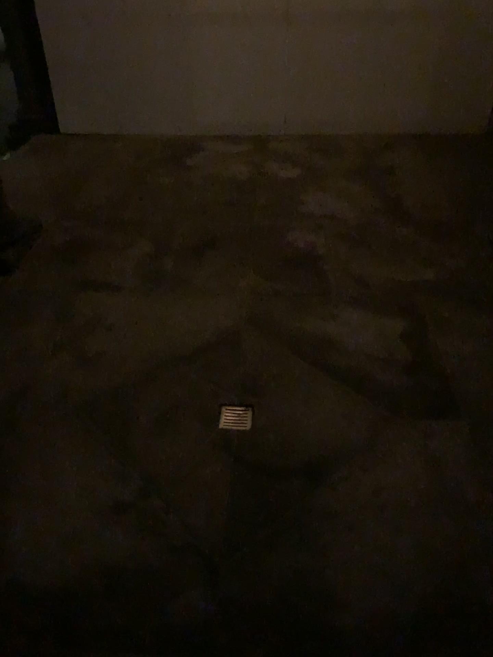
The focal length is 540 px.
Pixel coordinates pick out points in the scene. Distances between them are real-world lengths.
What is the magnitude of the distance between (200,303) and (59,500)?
1420mm

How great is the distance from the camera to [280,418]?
2363 millimetres

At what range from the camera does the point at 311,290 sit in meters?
3.23

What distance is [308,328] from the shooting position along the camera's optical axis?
291cm

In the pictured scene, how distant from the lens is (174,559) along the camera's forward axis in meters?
1.82

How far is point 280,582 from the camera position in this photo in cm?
175

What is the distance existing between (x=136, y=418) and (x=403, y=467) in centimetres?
113

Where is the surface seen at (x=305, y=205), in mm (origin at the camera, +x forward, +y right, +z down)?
(4238, 470, -907)

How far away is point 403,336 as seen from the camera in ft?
9.27

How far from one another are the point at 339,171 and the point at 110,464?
356 centimetres

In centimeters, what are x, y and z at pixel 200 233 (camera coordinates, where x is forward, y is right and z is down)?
(387, -32, -63)

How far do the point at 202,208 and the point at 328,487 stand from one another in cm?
273

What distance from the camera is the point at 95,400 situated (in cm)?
247

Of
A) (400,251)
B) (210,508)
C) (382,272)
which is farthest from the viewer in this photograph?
(400,251)

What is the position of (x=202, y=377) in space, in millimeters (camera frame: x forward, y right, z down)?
(2594, -203, 267)

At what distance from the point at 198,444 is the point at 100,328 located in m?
1.02

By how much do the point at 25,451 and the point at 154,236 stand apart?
200cm

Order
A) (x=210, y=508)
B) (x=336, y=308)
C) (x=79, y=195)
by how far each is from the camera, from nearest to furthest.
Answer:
1. (x=210, y=508)
2. (x=336, y=308)
3. (x=79, y=195)

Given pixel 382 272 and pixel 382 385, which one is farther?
pixel 382 272

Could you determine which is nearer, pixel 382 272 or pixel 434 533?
pixel 434 533

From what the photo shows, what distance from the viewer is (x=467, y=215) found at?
403 cm

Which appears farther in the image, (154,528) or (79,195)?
(79,195)

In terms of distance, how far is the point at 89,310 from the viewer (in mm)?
3070
